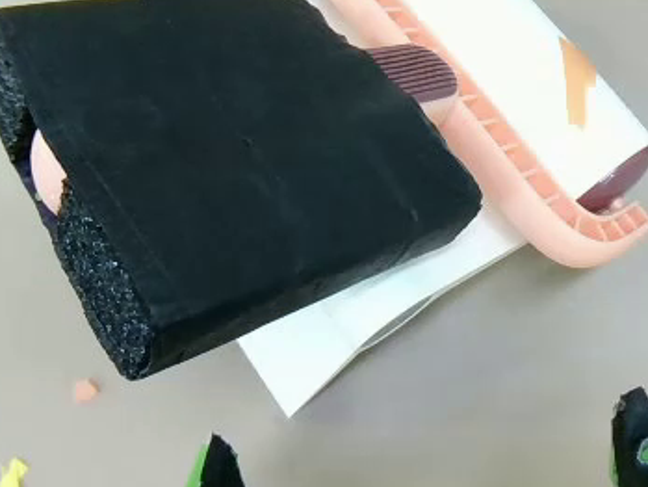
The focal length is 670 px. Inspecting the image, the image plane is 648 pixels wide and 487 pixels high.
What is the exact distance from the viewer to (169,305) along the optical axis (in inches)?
3.84

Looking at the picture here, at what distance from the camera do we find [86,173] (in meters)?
0.10

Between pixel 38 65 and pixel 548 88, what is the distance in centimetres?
13.6

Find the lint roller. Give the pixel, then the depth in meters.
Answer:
(505, 90), 0.184 meters

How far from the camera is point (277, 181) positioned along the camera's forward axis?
11.9 cm

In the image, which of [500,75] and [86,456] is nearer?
[500,75]

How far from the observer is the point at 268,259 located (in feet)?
0.36

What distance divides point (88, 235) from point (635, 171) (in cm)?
15.6

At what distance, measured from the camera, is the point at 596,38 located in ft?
0.78

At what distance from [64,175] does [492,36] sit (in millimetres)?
134

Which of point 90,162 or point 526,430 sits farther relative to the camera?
point 526,430

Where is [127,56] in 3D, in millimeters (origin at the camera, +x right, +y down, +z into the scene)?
(-37, -35, 119)

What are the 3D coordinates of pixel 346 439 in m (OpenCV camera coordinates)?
(0.008, 0.072, 0.240)

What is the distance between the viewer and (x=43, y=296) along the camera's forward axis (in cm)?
27.7

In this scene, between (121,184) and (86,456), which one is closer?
(121,184)

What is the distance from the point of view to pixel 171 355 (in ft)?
0.33

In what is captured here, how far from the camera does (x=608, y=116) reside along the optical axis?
178mm
